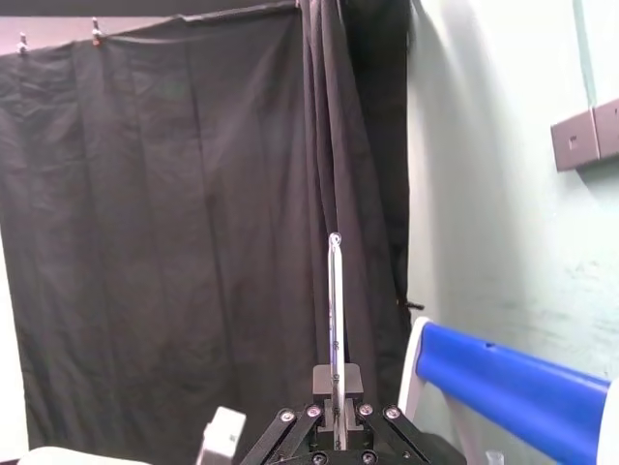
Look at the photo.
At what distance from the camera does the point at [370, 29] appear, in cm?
120 centimeters.
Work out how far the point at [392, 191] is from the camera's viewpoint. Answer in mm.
1178 millimeters.
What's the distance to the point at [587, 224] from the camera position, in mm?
682 millimeters.
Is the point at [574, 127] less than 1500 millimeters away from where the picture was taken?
Yes.
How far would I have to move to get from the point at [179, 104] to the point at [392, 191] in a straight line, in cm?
74 centimeters.
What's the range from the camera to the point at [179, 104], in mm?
1230 millimeters.
